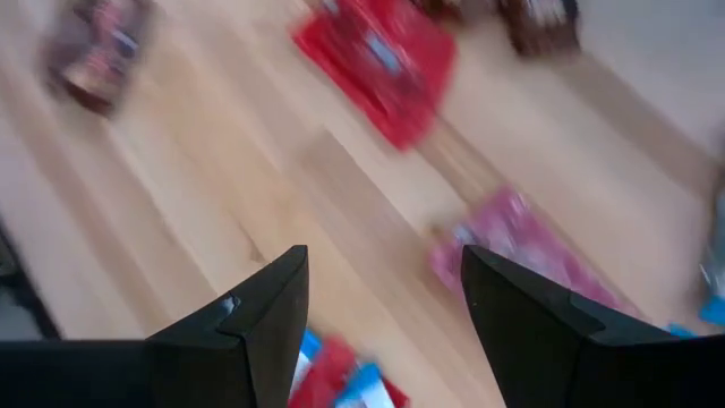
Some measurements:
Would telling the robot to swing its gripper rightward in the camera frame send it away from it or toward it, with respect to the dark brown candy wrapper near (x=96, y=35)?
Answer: away from it
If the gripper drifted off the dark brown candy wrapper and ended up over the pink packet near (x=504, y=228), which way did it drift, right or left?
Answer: right
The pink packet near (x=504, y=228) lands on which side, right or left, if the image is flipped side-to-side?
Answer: left
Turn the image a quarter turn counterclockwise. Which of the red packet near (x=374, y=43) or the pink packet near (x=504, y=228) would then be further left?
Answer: the red packet
